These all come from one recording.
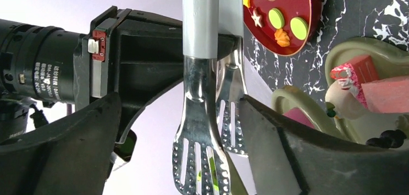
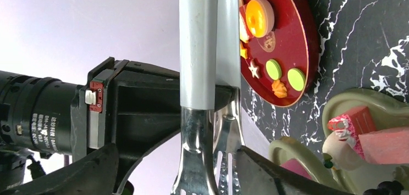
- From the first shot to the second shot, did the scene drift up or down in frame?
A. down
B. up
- A
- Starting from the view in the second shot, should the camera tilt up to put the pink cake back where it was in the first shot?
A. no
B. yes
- A
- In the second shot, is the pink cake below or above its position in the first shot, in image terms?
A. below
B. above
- A
